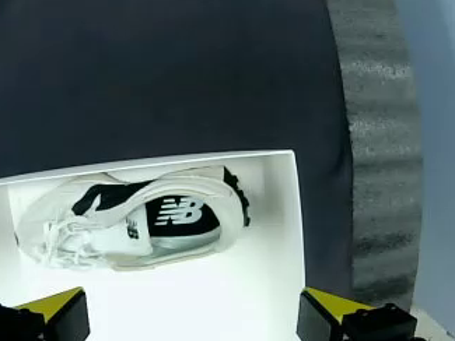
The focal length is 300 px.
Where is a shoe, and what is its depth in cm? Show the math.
Pixel: (100, 220)
Edge pixels: (129, 183), (134, 267)
Size in the image = √((134 − 129)² + (267 − 183)²) = 84 px
Real size ≈ 8.7 cm
Distance = focal length × real size ÷ size in the image = 300 × 8.7 ÷ 84 = 31.1 cm
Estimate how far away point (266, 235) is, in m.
0.35
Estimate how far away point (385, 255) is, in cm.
34.9
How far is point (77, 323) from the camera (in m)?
0.09
